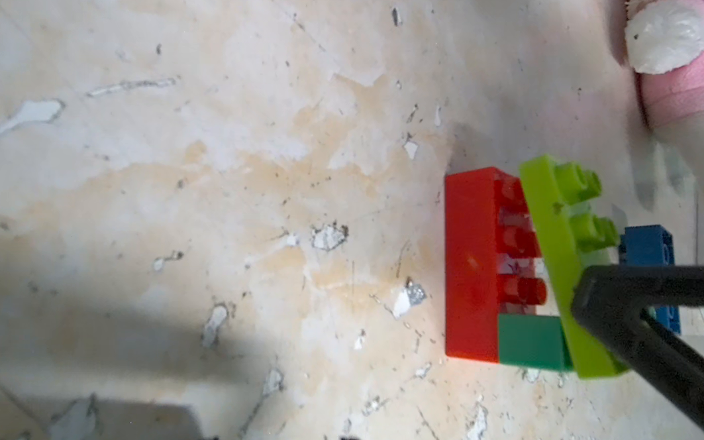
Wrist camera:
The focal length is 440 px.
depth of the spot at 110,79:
8.7 cm
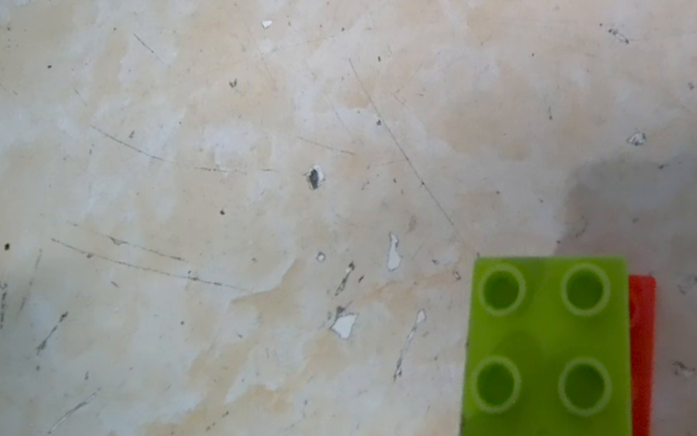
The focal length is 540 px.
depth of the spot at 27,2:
27.7 cm
